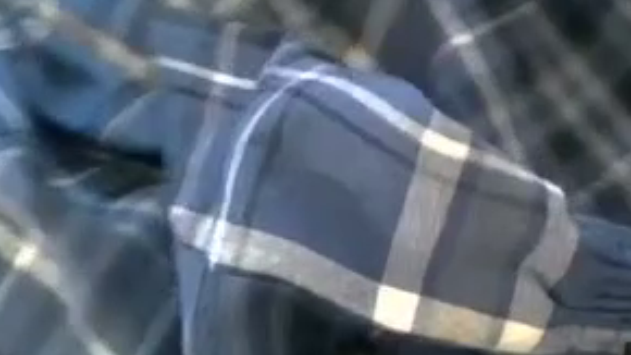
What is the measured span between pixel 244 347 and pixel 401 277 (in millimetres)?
25

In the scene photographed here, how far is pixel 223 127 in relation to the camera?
129 mm

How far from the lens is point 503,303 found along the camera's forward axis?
0.342ft

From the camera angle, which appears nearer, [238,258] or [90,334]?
[238,258]

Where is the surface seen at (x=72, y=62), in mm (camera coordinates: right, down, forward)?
(-47, -22, 149)

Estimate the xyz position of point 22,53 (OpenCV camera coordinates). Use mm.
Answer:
(-56, -23, 148)

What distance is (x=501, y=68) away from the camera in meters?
0.13

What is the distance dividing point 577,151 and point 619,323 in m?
0.03

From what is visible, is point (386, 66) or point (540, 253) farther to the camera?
point (386, 66)

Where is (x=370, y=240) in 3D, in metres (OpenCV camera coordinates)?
(0.008, 0.009, 0.102)

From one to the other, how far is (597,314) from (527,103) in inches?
1.64

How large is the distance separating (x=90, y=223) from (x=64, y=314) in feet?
0.09

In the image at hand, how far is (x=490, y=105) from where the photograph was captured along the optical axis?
0.413 feet

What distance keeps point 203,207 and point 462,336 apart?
4.4 cm

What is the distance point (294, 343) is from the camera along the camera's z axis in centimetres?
10.4

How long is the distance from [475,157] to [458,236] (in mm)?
12

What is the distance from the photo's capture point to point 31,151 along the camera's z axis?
0.14 meters

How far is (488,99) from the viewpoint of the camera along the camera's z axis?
0.13 m

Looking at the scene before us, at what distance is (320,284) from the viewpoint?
0.10m

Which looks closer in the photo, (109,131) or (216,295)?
(216,295)

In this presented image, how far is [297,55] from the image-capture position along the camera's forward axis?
0.13 meters
